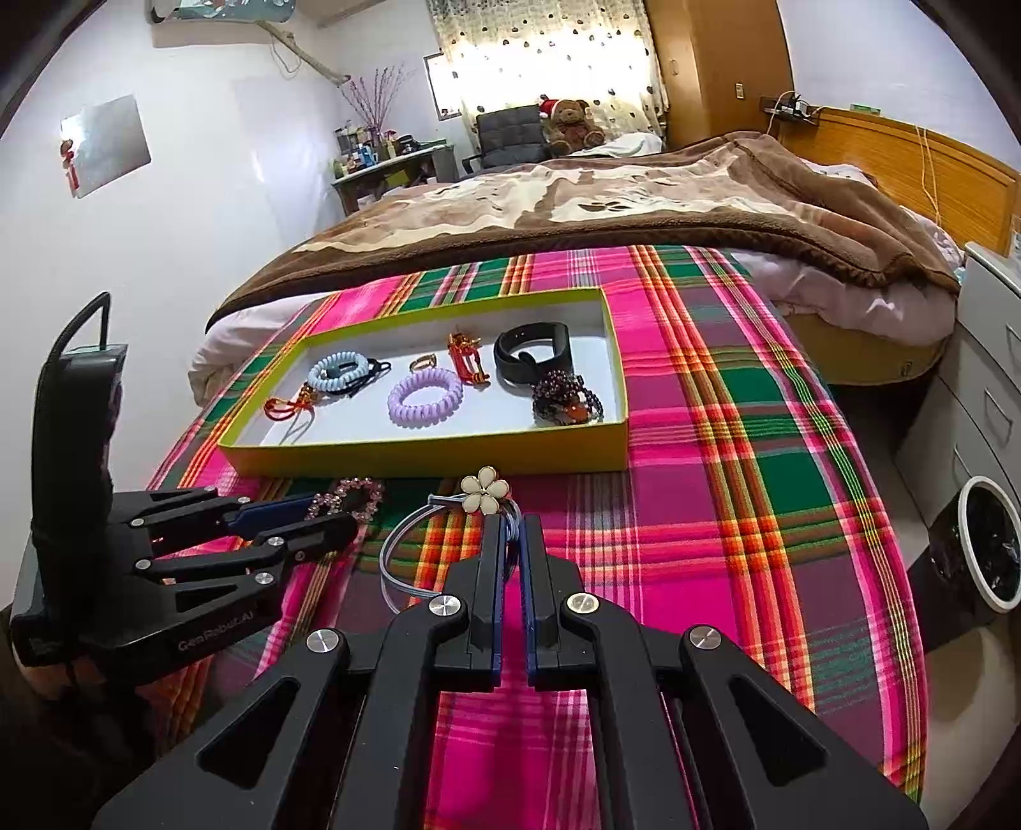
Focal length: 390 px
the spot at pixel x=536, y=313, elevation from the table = 0.017 m.
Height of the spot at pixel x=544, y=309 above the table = 0.019 m.
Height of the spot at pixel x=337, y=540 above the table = 0.020 m.
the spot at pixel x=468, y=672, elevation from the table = 0.082 m.
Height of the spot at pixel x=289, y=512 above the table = 0.030 m.
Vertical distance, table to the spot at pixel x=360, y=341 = 0.016 m.
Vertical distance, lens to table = 0.157 m.
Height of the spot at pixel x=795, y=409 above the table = 0.000 m.
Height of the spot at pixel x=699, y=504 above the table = 0.000 m.
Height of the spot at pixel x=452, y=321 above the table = 0.019 m.
